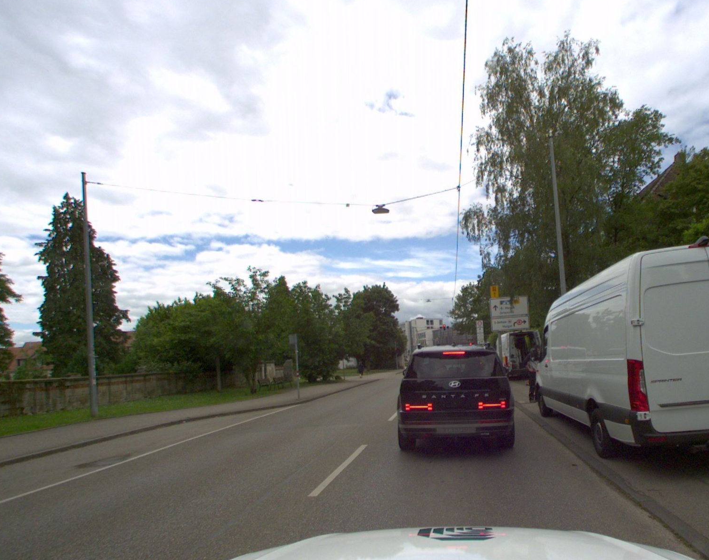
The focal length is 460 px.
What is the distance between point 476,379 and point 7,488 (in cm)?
734

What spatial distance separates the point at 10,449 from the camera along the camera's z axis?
11.4 meters

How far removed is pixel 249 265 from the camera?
2499 cm

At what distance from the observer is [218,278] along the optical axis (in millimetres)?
24390

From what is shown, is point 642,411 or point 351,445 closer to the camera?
point 642,411

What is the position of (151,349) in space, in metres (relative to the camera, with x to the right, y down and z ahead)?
(-12.14, 4.47, 31.29)

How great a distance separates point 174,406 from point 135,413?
2.19m

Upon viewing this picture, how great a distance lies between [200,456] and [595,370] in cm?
686

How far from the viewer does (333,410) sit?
1471 centimetres

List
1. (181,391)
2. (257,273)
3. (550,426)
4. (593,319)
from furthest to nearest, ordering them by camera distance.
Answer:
1. (181,391)
2. (257,273)
3. (550,426)
4. (593,319)

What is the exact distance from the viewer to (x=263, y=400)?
21.5m

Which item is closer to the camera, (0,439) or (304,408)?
(0,439)

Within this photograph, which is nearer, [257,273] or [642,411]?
[642,411]

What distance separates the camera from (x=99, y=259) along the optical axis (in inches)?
2177

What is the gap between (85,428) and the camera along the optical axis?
1456 centimetres

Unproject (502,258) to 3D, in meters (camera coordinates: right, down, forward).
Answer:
(8.63, -1.27, 25.72)

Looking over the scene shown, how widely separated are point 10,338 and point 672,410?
61324mm

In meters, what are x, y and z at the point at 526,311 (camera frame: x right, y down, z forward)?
(8.97, 1.52, 22.62)

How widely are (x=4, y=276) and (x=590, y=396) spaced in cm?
5619

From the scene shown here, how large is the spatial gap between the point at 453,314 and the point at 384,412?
5221 cm

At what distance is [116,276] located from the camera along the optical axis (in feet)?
185

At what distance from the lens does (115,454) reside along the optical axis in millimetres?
10123

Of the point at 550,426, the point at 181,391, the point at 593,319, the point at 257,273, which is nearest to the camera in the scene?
the point at 593,319
